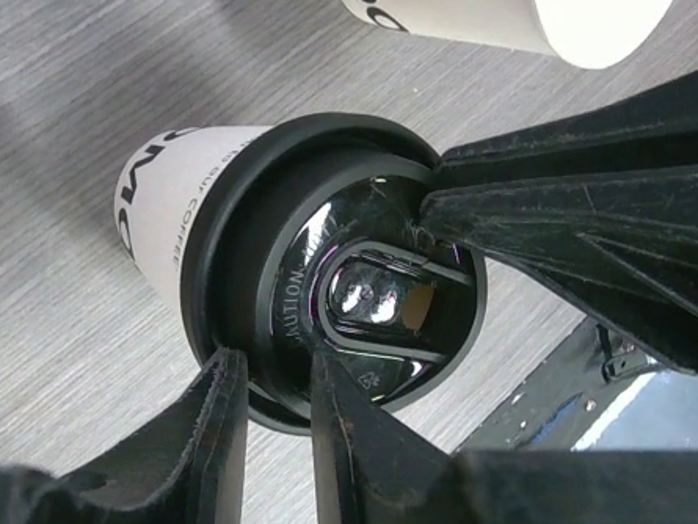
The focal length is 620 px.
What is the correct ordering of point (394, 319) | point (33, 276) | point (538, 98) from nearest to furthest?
point (394, 319) < point (33, 276) < point (538, 98)

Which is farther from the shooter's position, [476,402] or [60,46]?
[476,402]

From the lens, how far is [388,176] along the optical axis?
0.496 ft

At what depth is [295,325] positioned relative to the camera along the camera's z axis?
14.8 cm

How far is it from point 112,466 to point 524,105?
13.10 inches

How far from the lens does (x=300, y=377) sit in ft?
0.498

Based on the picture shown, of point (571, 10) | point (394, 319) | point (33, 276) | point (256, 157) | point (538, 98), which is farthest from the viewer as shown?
point (538, 98)

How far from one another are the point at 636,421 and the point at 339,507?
56.9cm

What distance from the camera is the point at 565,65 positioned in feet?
1.218

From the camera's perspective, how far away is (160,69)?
0.229 m

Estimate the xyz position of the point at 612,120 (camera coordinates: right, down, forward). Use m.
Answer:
(0.056, -0.030, 0.138)

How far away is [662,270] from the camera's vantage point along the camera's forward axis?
14.0cm

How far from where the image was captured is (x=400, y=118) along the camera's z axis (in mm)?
307

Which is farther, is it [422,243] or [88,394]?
[88,394]

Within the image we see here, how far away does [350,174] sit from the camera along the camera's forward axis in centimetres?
14.4

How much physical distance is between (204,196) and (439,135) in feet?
0.666

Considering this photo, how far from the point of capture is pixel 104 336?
9.61 inches

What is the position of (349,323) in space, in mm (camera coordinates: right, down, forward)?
(0, 16, 160)

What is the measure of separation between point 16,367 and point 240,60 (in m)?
0.150

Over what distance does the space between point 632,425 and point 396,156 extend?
1.684ft

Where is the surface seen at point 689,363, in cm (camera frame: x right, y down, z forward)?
(8.3, 2.5, 15.7)

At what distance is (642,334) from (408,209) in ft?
0.216
